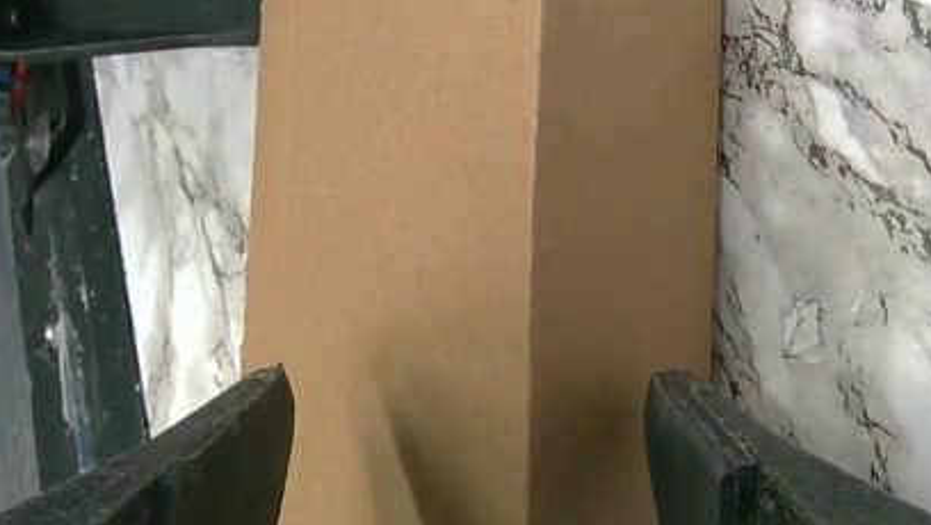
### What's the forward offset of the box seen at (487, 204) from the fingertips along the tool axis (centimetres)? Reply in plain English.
Counting only the direction the gripper points, the box seen at (487, 204) is ahead of the jaw tips by 2.0 centimetres.

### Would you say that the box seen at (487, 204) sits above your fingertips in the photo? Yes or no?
Yes.

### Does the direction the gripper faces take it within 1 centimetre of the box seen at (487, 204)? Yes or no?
No

